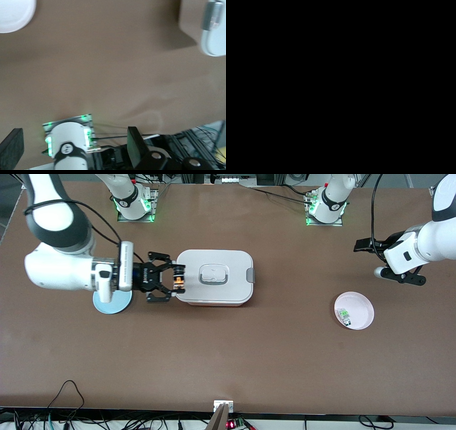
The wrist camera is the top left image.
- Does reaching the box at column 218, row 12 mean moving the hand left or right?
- right
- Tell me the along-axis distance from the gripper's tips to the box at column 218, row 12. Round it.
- 0.25 m
